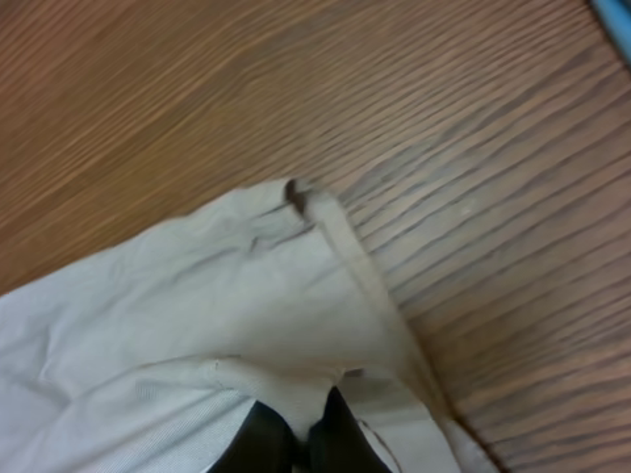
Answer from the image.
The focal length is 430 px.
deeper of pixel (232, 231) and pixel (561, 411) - pixel (232, 231)
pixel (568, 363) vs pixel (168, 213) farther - pixel (168, 213)
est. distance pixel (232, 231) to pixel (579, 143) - 17.4 centimetres
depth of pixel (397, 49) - 22.8 centimetres
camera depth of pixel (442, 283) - 20.9 centimetres
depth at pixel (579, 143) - 20.0 centimetres
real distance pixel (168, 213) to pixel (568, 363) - 22.1 centimetres
